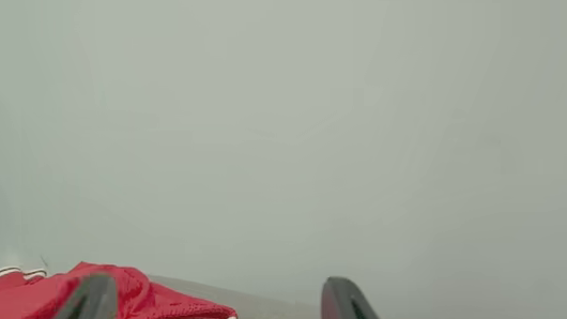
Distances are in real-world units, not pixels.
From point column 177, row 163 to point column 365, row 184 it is 293 millimetres.
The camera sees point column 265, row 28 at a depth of 640 millimetres.
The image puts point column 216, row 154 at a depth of 729 millimetres.
